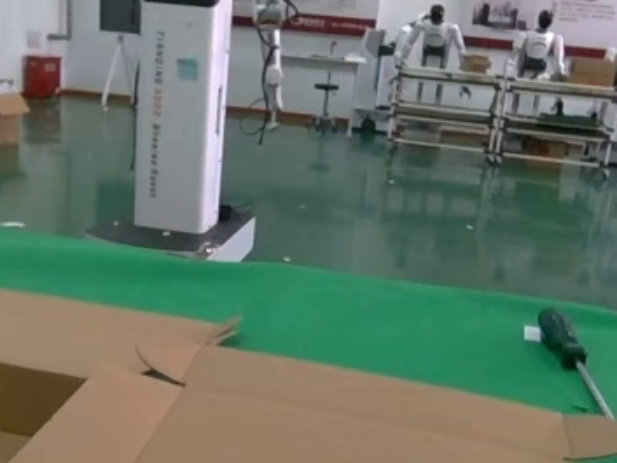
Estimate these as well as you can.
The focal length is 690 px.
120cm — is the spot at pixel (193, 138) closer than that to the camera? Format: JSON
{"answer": false}
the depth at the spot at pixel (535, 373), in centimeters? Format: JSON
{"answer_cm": 63.2}
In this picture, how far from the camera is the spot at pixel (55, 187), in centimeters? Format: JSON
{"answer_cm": 415.1}
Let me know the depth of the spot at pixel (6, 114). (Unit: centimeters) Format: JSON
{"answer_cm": 517.1}
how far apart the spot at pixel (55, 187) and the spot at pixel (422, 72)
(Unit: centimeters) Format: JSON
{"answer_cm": 334.8}
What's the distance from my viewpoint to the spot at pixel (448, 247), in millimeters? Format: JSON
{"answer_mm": 3738}
